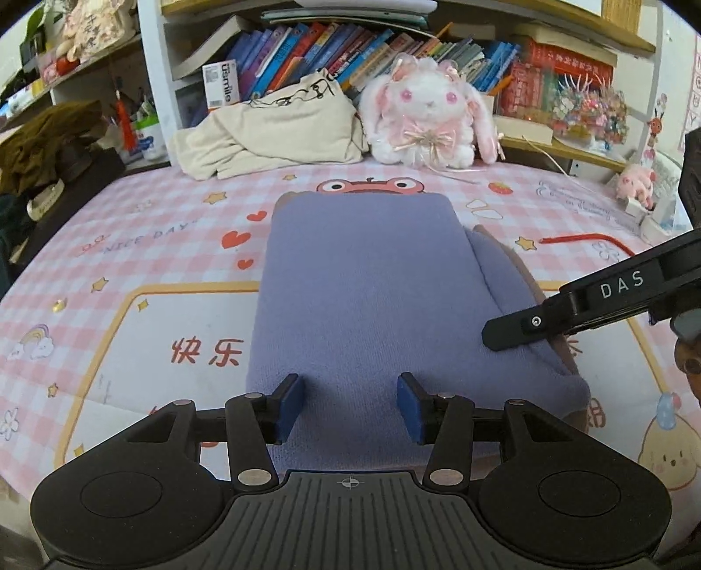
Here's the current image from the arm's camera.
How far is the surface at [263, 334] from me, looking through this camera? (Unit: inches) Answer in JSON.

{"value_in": 6.8}

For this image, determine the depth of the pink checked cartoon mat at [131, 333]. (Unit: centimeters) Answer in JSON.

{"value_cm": 24.5}

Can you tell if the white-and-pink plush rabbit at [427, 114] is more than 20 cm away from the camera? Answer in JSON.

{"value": true}

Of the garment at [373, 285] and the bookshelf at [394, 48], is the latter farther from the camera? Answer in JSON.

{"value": true}

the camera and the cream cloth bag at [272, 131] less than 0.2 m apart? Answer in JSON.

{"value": false}

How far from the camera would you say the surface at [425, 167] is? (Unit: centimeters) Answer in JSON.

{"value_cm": 45.1}

